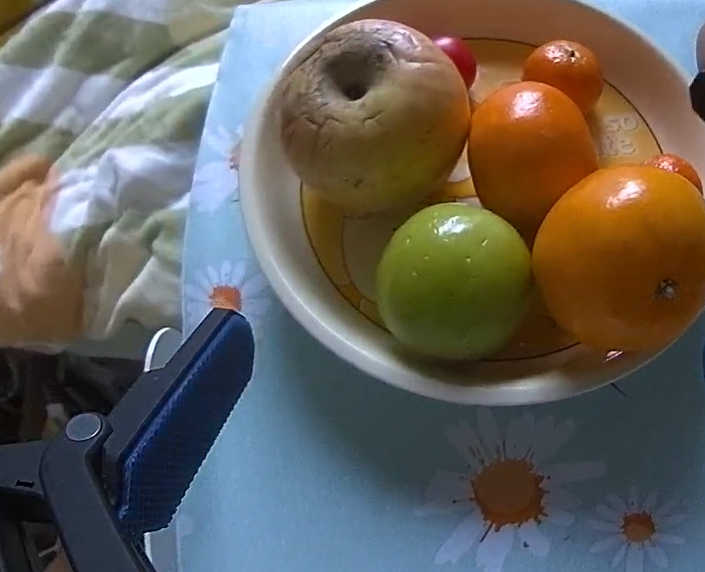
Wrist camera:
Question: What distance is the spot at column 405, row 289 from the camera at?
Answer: 0.160 meters.

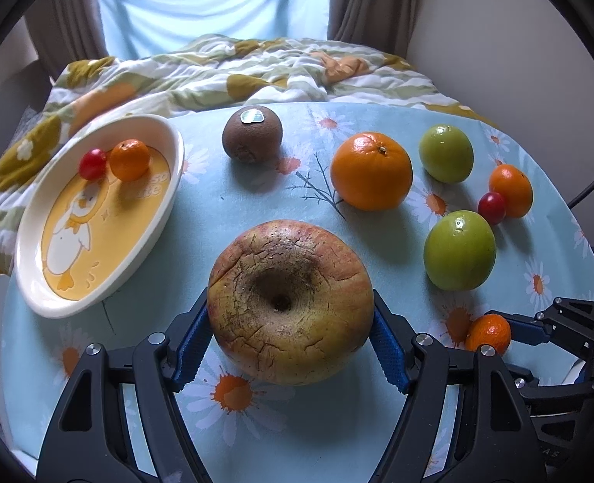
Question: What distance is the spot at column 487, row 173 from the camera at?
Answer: 0.212 meters.

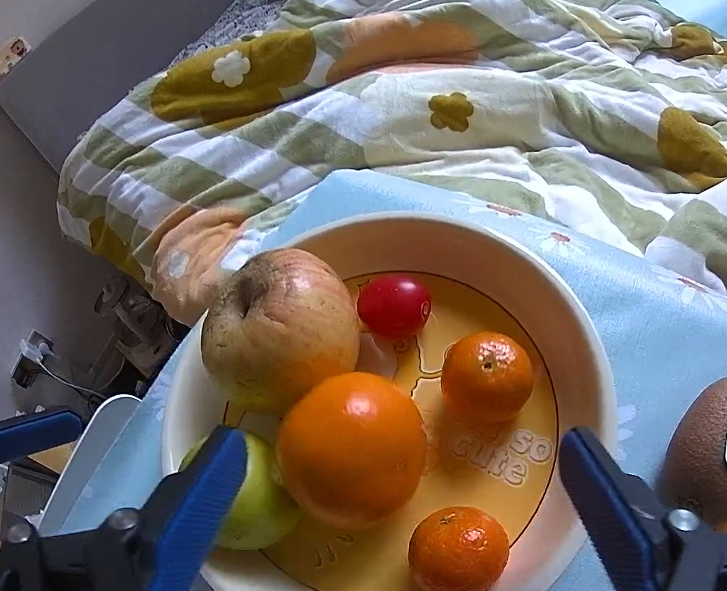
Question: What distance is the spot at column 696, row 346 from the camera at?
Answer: 0.158 meters.

